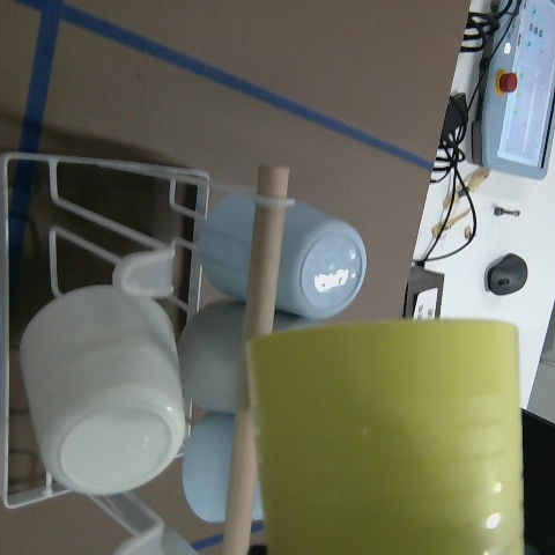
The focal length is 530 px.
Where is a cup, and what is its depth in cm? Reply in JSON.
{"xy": [387, 421], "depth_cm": 8.7}
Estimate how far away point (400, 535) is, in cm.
8.8
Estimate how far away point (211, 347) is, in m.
0.316
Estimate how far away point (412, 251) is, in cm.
60.7
